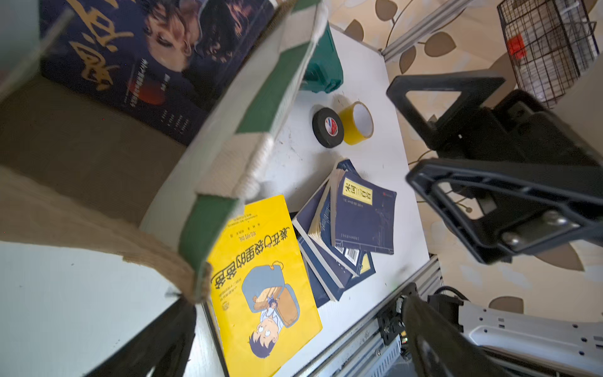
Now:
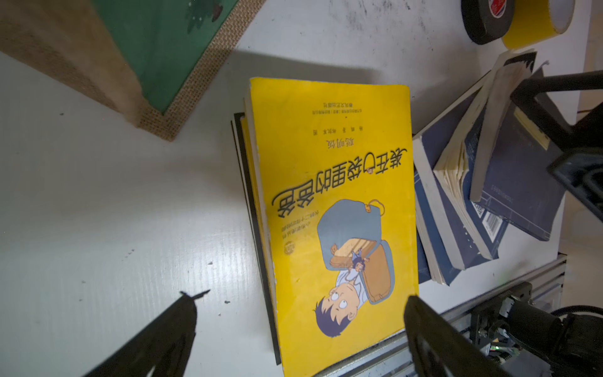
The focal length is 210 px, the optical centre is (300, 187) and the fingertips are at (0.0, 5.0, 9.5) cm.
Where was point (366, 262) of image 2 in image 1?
[278, 301]
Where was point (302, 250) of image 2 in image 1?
[234, 304]
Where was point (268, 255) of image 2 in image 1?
[213, 313]
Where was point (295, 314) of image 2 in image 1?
[236, 347]
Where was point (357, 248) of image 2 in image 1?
[270, 293]
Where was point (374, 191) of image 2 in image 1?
[274, 256]
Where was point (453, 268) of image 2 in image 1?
[339, 288]
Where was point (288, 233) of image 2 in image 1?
[224, 297]
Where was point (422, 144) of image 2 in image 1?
[298, 222]
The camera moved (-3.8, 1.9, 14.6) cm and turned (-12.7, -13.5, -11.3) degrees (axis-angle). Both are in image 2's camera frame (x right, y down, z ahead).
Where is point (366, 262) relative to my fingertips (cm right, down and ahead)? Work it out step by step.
In image 1: (278, 301)
Lens distortion: small
With the camera's turn undone = (278, 301) rotated by (12.7, 13.5, 11.3) degrees = (312, 245)
Disparity in x = 312 − 366 = -54 px
Pixels from centre = 312 − 300 = 12 px
Depth = (focal length × move right − pixels from centre × move ahead) / disparity = (210 × (-3.8) − 12 × 14.6) / (-54) = (-798 − 175.2) / (-54) = -973.2 / (-54) = 18.0 cm
Right of the camera ≈ 5.7 cm
Down from the camera ≈ 6.0 cm
Offset = (right, down, depth) − fingertips = (5.7, 6.0, 18.0) − (0.0, 5.0, 9.5) = (5.7, 1.0, 8.5) cm
If I closed now, would that point be between the fingertips? no
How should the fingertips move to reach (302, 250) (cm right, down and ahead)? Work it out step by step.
In image 1: (234, 304)
Lens distortion: small
With the camera's turn undone = (234, 304) rotated by (12.7, 13.5, 11.3) degrees = (274, 237)
Disparity in x = 274 − 302 = -28 px
Pixels from centre = 274 − 300 = -26 px
Depth = (focal length × move right − pixels from centre × move ahead) / disparity = (210 × (-3.8) − (-26) × 14.6) / (-28) = (-798 − (-379.6)) / (-28) = -418.4 / (-28) = 14.9 cm
Right of the camera ≈ 0.2 cm
Down from the camera ≈ 4.1 cm
Offset = (right, down, depth) − fingertips = (0.2, 4.1, 14.9) − (0.0, 5.0, 9.5) = (0.2, -0.9, 5.4) cm
If I closed now, would that point be between the fingertips? no
